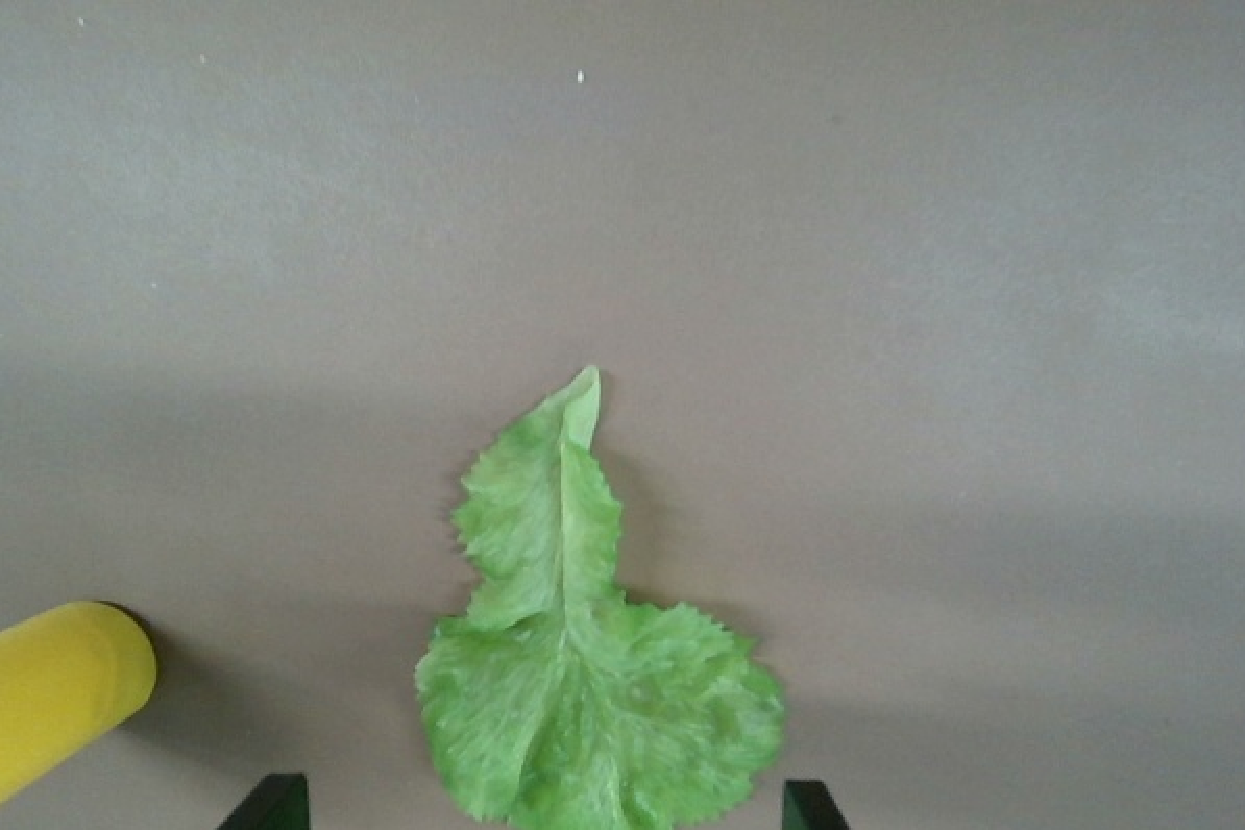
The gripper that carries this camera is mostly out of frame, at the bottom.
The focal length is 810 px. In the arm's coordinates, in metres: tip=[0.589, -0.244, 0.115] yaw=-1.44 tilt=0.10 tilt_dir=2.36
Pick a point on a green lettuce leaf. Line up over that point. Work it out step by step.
Green lettuce leaf: at (597, 720)
Where the gripper would land: (592, 641)
Gap right in the image ~ 0.000 m
Gap up in the image ~ -0.034 m
Image right, in the arm's axes = (cos(yaw), sin(yaw)) = (cos(-1.44), sin(-1.44)) = (0.130, -0.991)
Image up, in the arm's axes = (-sin(yaw), cos(yaw)) = (0.991, 0.130)
Move = gap right * image right + gap up * image up = 0.000 * (0.130, -0.991) + (-0.034) * (0.991, 0.130) = (-0.034, -0.004) m
Target = tip + move = (0.589, -0.244) + (-0.034, -0.004) = (0.555, -0.248) m
Distance to move = sqrt((-0.034)**2 + (-0.004)**2) = 0.034 m
Lined up to begin with (within 0.02 m)? 0.034 >= 0.02, so no
